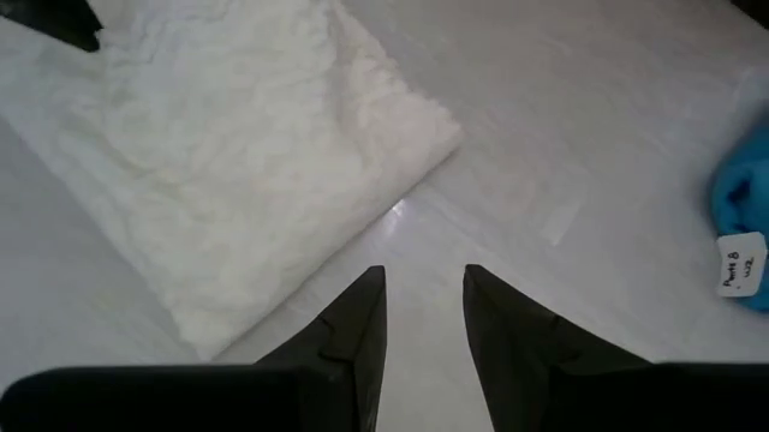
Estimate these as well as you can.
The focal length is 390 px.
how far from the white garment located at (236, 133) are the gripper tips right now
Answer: approx. 8.0 in
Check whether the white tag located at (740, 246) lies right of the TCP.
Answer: yes
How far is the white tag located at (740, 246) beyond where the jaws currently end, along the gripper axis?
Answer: approx. 7.0 in
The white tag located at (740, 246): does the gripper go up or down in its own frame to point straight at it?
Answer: down
